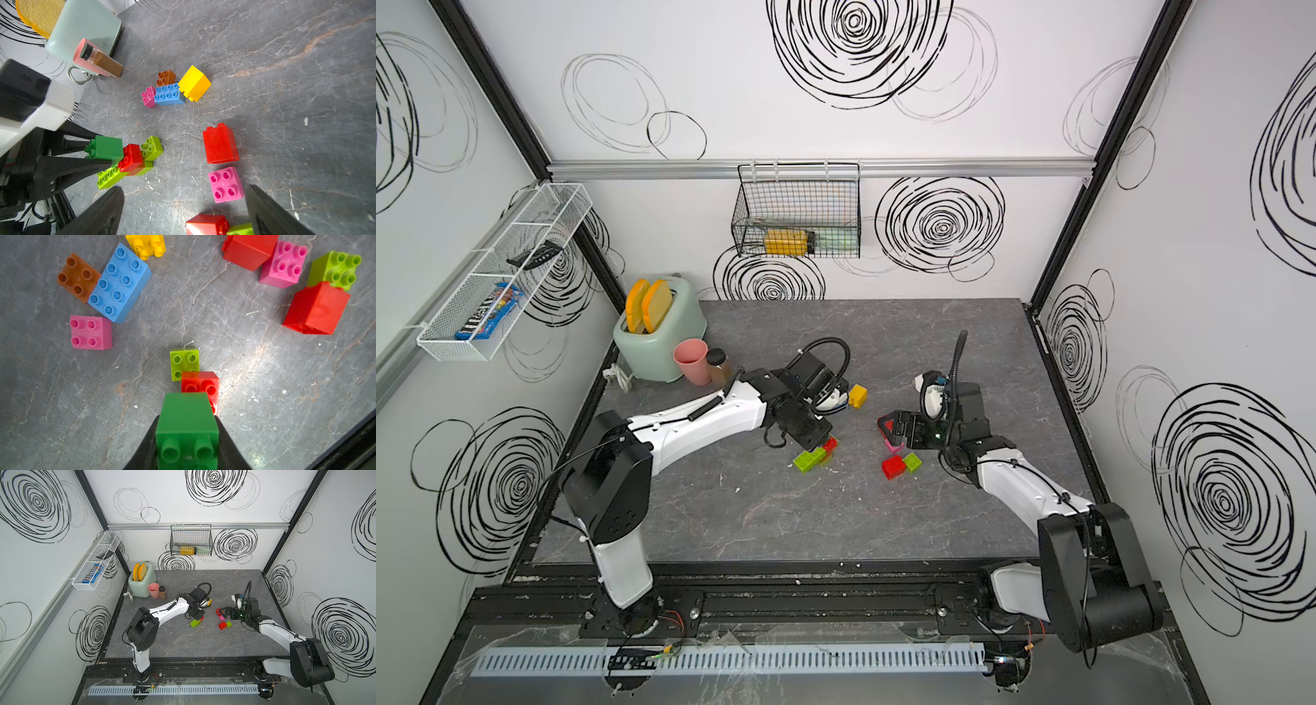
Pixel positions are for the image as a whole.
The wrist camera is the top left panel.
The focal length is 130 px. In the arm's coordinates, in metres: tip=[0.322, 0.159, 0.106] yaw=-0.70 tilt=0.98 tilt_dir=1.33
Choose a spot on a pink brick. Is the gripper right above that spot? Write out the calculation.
Pink brick: at (226, 183)
Where the gripper would land: (221, 184)
Gap right in the image ≈ 0.006 m
Gap up in the image ≈ 0.001 m
Image right, in the arm's axes = (cos(yaw), sin(yaw)) = (cos(-0.70), sin(-0.70)) = (0.765, -0.644)
Image up, in the arm's axes = (-sin(yaw), cos(yaw)) = (0.644, 0.765)
Move = gap right × image right + gap up × image up = 0.006 × (0.765, -0.644) + 0.001 × (0.644, 0.765) = (0.005, -0.003) m
Goal = tip + move = (0.322, 0.159) + (0.005, -0.003) = (0.327, 0.156) m
Length of the move = √(0.005² + (-0.003)²) = 0.006 m
Lined up (within 0.02 m)? 0.006 < 0.02, so yes
